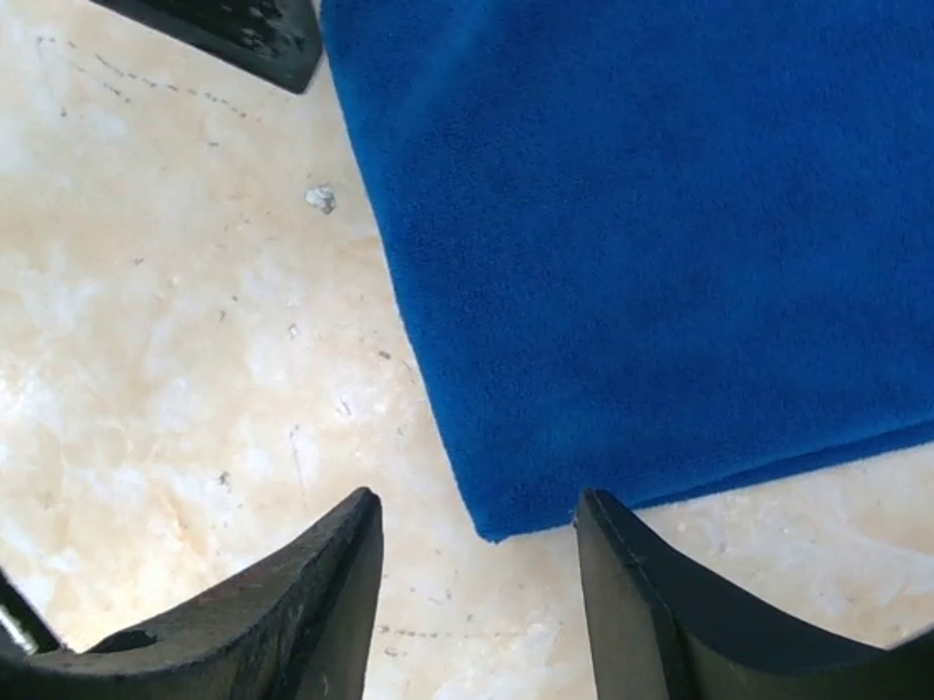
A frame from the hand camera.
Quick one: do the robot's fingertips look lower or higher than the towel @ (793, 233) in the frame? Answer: Lower
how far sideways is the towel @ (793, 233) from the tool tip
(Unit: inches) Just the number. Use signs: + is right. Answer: 3.1
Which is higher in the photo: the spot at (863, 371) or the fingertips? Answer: The spot at (863, 371)
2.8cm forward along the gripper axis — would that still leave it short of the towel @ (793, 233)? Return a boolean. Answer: True
